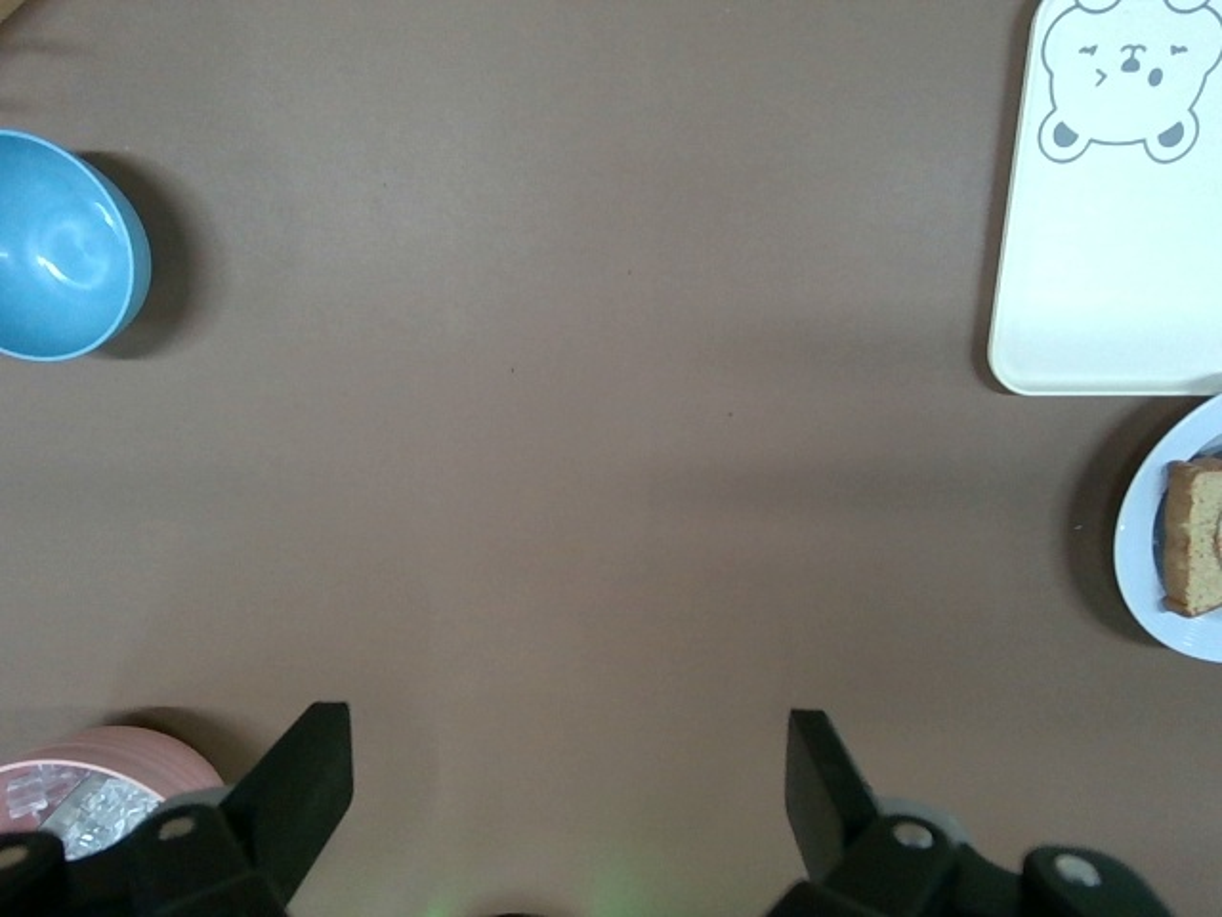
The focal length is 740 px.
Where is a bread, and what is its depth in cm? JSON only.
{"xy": [1194, 482], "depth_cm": 49.4}
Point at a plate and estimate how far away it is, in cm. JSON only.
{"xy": [1194, 438], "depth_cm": 50.3}
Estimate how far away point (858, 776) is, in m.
0.125
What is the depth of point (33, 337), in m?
0.478
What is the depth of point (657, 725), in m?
0.589
